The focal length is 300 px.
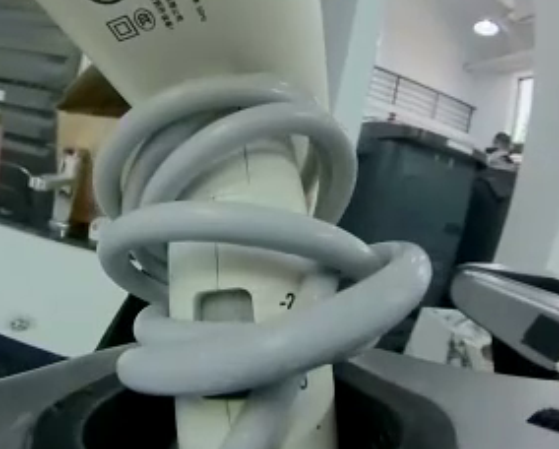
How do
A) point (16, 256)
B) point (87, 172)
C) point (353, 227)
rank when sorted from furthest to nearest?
point (353, 227) → point (87, 172) → point (16, 256)

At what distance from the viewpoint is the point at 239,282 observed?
82 millimetres

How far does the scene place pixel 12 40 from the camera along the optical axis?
0.594 meters

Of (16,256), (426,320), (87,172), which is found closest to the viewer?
(16,256)

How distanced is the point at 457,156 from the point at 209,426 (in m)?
1.243

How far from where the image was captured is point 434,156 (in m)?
1.045

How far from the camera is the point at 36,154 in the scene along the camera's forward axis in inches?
28.03

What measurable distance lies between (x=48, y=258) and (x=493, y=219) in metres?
1.624

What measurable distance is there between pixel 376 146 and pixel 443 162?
26.8 cm

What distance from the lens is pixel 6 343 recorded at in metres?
0.207

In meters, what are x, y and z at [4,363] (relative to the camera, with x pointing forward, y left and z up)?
(0.189, 0.236, -0.134)

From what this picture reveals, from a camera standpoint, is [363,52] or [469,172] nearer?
[363,52]

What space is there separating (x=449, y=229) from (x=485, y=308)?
1.147m

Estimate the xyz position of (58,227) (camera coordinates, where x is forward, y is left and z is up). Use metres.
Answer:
(0.513, 0.453, -0.017)

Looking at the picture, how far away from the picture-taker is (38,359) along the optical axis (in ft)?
0.700

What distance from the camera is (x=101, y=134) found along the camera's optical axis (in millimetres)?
525

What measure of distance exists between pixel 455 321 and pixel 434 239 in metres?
0.461

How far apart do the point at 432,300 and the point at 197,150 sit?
52.80 inches

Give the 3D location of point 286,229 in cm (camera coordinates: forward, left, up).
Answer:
(7.6, -0.2, -0.1)

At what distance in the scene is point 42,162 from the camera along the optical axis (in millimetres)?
722

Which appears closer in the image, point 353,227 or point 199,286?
point 199,286

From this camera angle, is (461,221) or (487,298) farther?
(461,221)

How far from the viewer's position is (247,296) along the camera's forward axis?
0.273 ft
